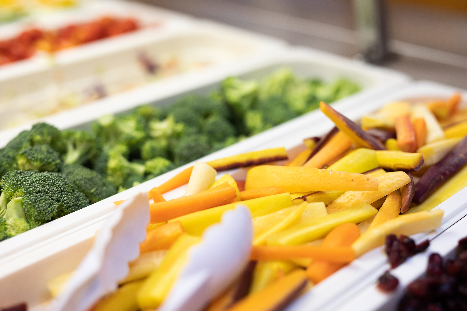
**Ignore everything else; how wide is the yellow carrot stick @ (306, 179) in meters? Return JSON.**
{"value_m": 0.014}

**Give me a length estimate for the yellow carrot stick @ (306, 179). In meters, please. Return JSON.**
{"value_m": 0.083}

